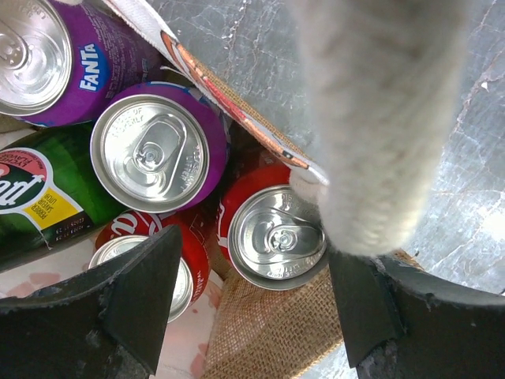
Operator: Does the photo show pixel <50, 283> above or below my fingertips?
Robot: below
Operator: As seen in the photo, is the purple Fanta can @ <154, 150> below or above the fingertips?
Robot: above
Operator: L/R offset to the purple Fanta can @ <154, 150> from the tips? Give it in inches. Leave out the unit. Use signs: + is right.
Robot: -1.8
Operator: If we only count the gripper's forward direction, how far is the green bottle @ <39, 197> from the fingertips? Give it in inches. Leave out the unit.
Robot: 0.3
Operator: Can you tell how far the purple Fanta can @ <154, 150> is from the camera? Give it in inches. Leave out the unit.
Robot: 5.6
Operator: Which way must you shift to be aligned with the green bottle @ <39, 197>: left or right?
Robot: left
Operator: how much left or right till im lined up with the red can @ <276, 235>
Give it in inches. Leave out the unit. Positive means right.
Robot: +0.5
